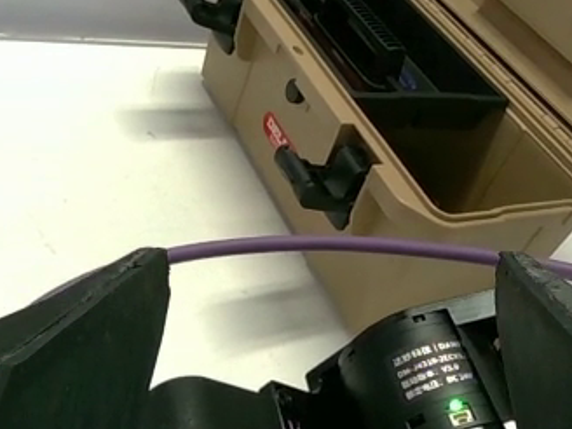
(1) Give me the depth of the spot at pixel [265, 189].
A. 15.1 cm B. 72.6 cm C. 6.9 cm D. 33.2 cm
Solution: B. 72.6 cm
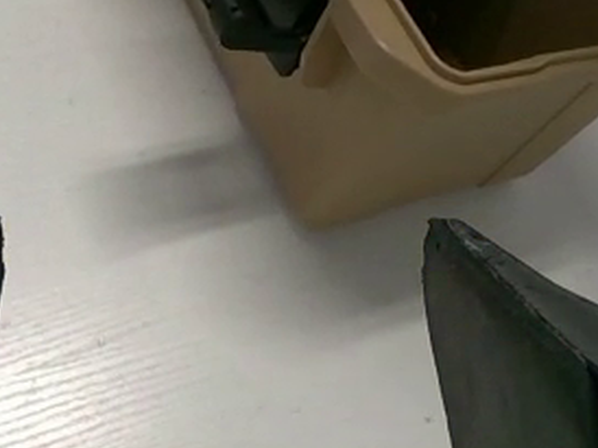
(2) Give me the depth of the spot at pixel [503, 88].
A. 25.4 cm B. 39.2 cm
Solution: B. 39.2 cm
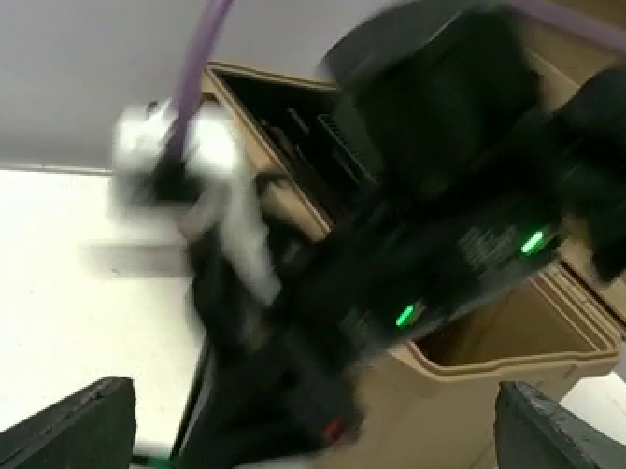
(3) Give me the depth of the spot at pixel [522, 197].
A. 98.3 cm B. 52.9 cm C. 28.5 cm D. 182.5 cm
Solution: C. 28.5 cm
